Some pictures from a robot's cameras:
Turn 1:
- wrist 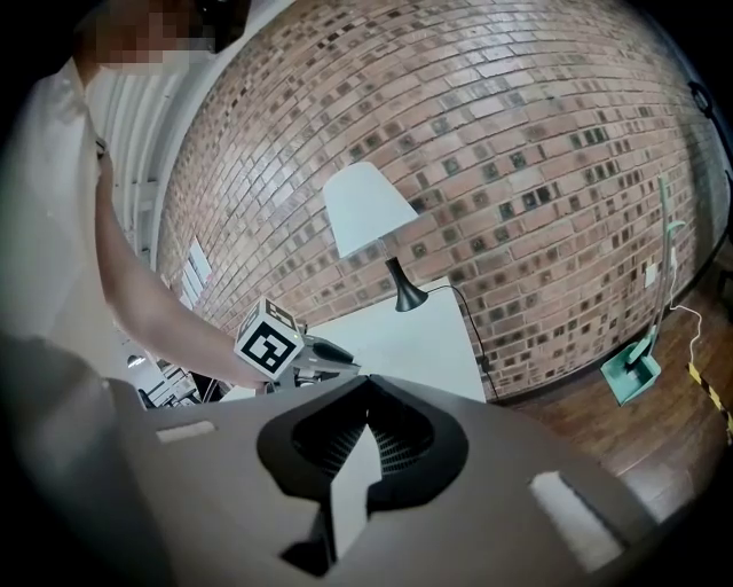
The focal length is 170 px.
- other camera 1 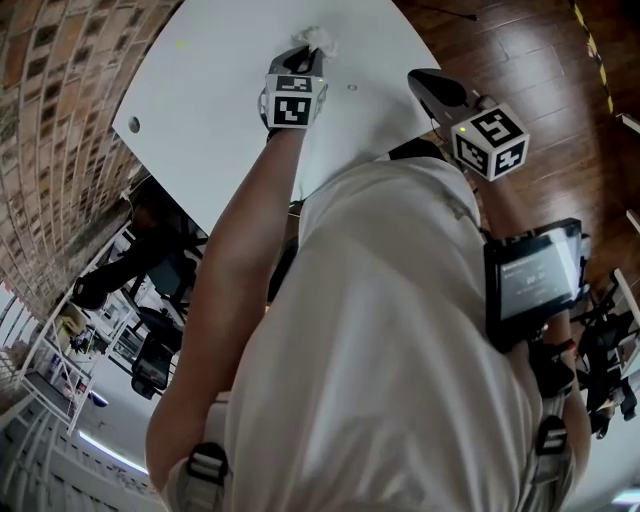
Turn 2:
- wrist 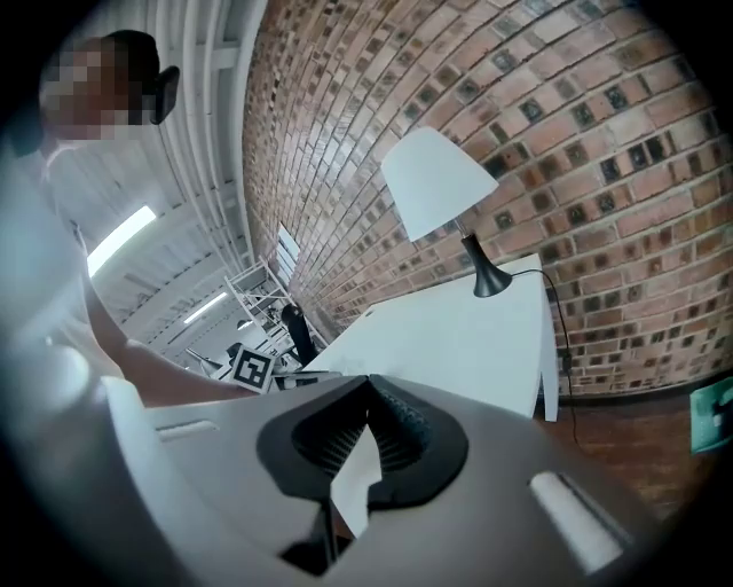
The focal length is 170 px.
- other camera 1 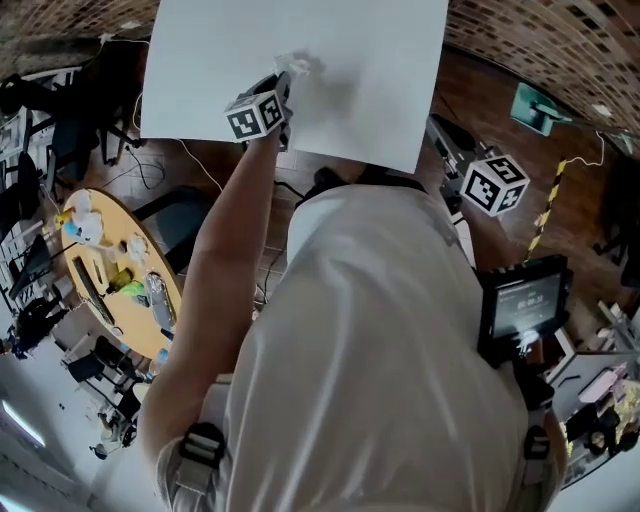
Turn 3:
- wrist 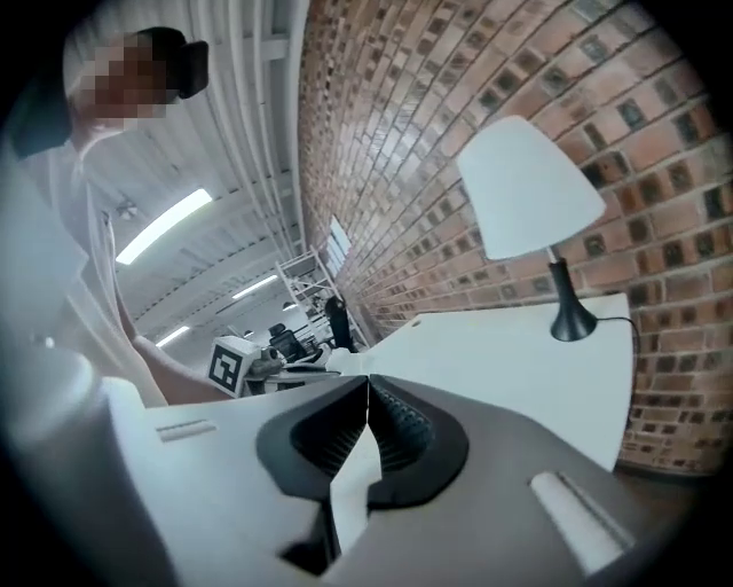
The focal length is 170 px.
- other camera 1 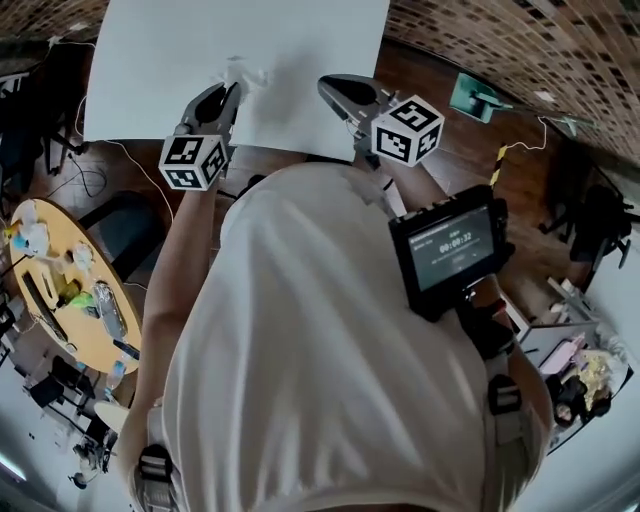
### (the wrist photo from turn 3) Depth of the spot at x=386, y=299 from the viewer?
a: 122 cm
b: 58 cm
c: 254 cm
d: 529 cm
a

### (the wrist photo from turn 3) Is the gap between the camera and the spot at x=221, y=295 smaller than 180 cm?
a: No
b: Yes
a

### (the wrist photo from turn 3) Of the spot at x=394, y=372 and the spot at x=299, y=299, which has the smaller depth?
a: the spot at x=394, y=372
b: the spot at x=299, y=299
a

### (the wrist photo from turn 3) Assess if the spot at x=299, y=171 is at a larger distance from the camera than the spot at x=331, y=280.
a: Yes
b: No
b

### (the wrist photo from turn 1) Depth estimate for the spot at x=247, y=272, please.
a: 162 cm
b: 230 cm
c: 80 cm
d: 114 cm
c

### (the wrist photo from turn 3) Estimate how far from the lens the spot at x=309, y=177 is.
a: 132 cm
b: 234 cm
a

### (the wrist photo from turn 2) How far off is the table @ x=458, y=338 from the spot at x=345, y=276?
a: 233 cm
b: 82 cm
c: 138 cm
b

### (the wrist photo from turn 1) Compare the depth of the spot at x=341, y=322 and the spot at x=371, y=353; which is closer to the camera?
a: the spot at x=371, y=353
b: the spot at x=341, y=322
a

